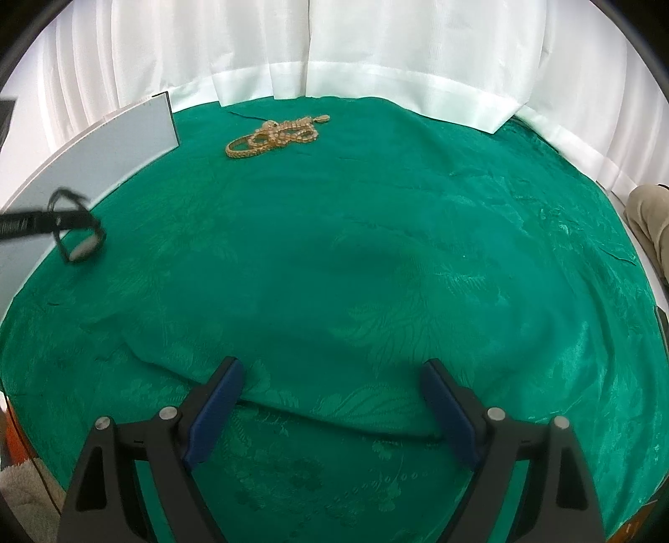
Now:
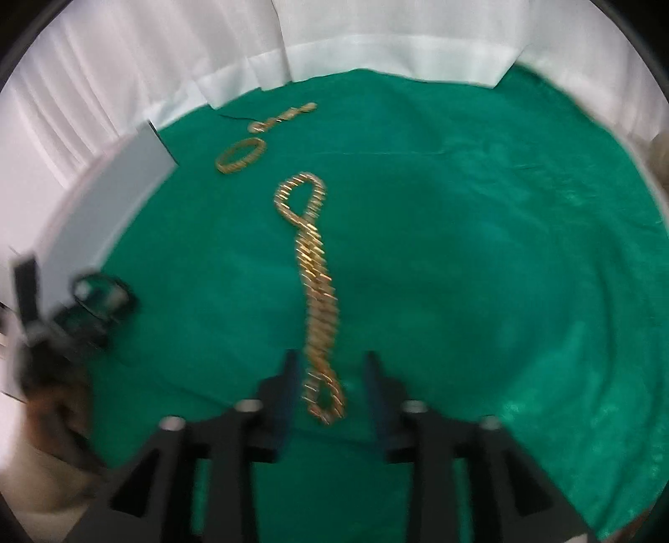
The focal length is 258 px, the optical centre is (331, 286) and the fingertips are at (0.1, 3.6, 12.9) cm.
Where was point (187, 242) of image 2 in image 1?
[180, 209]
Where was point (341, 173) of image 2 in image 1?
[352, 175]
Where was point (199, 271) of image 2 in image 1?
[190, 237]
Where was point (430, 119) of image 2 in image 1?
[441, 146]
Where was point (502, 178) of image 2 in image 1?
[507, 202]
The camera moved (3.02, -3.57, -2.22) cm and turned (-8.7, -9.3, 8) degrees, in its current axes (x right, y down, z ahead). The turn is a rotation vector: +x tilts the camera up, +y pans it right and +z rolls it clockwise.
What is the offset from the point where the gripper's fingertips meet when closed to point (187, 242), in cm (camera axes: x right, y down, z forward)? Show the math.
Match in image 1: (180, 209)
Lens distortion: large, but it has little effect on this depth
Corrected for the turn = (180, 209) rotated by (8.7, 9.3, -8) degrees = (215, 191)
Shift in y = 191 - 242 = -51 px
Pixels from centre = 191 - 286 = -95 px
Depth = (focal length × move down - pixels from centre × move ahead) / shift = (258 × (-3.57) - (-95) × (-2.22)) / (-51) = (-921.06 - 210.9) / (-51) = -1131.96 / (-51) = 22.2 cm
Right of the camera ≈ -14.2 cm
Down from the camera ≈ -4.4 cm
Offset = (right, down, depth) - fingertips = (-14.2, -4.4, 22.2) - (0.1, 3.6, 12.9) = (-14.3, -8.0, 9.3) cm
Between the fingers? no
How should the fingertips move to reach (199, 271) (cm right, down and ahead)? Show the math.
Match in image 1: (190, 237)
Lens distortion: large, but it has little effect on this depth
Corrected for the turn = (190, 237) rotated by (8.7, 9.3, -8) degrees = (229, 217)
Shift in y = 217 - 271 = -54 px
Pixels from centre = 217 - 286 = -69 px
Depth = (focal length × move down - pixels from centre × move ahead) / shift = (258 × (-3.57) - (-69) × (-2.22)) / (-54) = (-921.06 - 153.18) / (-54) = -1074.24 / (-54) = 19.9 cm
Right of the camera ≈ -11.4 cm
Down from the camera ≈ -1.3 cm
Offset = (right, down, depth) - fingertips = (-11.4, -1.3, 19.9) - (0.1, 3.6, 12.9) = (-11.5, -4.9, 7.0) cm
Between the fingers? no
